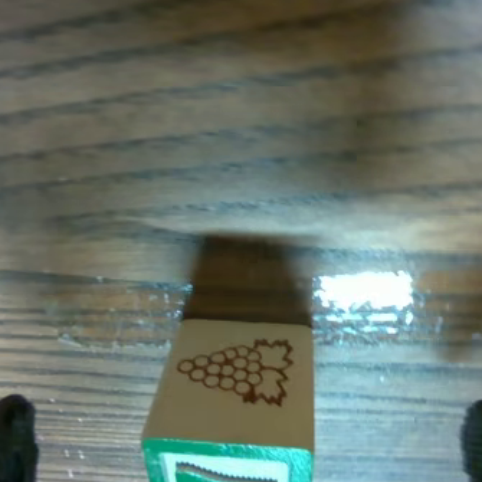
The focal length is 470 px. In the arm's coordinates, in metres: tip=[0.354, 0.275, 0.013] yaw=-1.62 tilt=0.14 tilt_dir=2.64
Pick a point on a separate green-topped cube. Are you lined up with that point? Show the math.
Separate green-topped cube: at (228, 432)
Where the gripper would land: (259, 422)
Error right in the picture ≈ -0.004 m
Error up in the picture ≈ 0.014 m (measured parallel to the ground, though from here the point appears below the landing spot)
Picture right, in the arm's axes = (cos(yaw), sin(yaw)) = (cos(-1.62), sin(-1.62)) = (-0.049, -0.999)
Picture up, in the arm's axes = (-sin(yaw), cos(yaw)) = (0.999, -0.049)
Move = error right × picture right + error up × picture up = -0.004 × (-0.049, -0.999) + 0.014 × (0.999, -0.049) = (0.014, 0.003) m
Target = tip + move = (0.354, 0.275) + (0.014, 0.003) = (0.368, 0.278) m
Length of the move = √(0.014² + 0.003²) = 0.014 m
Lined up (within 0.02 m)? 0.014 < 0.02, so yes
